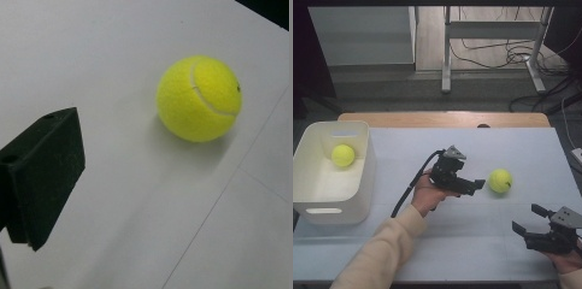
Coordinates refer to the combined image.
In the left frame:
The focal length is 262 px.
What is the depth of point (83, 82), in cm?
23.6
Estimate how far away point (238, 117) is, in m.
0.257
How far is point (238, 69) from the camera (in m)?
0.299
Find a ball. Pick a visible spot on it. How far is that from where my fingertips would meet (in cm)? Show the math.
Where the fingertips would meet: at (186, 133), depth ~ 10.8 cm
Ball: at (198, 98), depth ~ 17.8 cm
Forward = object depth - fingertip depth = 17.8 - 10.8 = 7.0 cm
Right of the fingertips ~ 1.1 cm
Down from the fingertips ~ -2.7 cm
Total distance = sqrt(forward**2 + right**2 + down**2) = sqrt(7.0**2 + 1.1**2 + (-2.7)**2) = 7.6 cm
